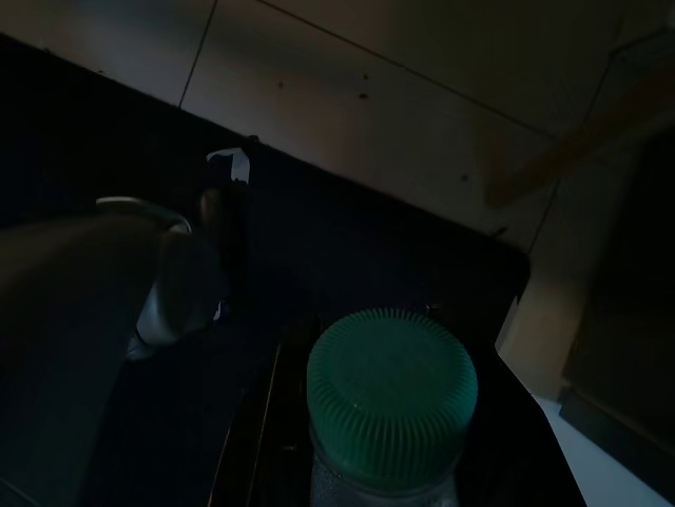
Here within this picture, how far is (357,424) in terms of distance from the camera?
6.1 cm

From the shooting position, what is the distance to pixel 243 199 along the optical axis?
611 millimetres

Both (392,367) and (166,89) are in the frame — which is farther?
(166,89)

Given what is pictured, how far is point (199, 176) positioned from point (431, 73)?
363mm

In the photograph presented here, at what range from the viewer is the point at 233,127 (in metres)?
0.603

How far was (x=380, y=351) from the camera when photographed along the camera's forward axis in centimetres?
6.9

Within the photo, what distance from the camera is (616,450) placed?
554 mm

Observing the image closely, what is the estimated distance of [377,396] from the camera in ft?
0.206

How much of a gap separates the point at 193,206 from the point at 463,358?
1.932 ft

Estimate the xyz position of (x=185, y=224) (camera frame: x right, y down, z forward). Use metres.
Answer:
(-0.115, -0.018, 0.320)

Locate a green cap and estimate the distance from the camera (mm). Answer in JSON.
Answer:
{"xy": [390, 397], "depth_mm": 63}

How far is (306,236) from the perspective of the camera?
62.3 cm

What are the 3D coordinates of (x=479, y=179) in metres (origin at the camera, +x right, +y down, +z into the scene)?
(0.209, -0.103, 0.632)

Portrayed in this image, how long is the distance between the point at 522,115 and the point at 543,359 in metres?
0.374

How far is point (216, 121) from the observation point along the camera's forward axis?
60.1 cm

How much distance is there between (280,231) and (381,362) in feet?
1.840
